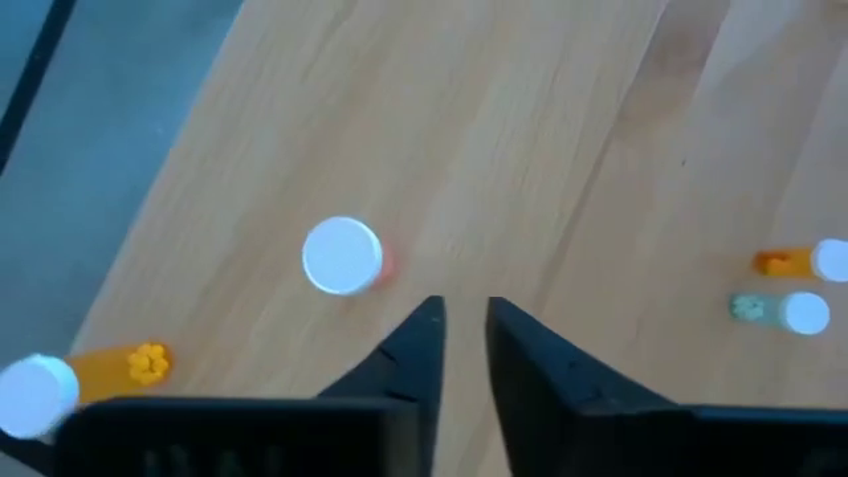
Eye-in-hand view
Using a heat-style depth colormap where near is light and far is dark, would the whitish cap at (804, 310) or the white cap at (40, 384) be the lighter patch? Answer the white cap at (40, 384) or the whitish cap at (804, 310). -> the white cap
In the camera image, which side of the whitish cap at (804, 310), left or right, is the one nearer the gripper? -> left
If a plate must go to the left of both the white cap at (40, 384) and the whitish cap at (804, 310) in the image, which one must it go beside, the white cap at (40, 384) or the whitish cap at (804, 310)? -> the white cap
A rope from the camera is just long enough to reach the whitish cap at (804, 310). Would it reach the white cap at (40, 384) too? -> yes
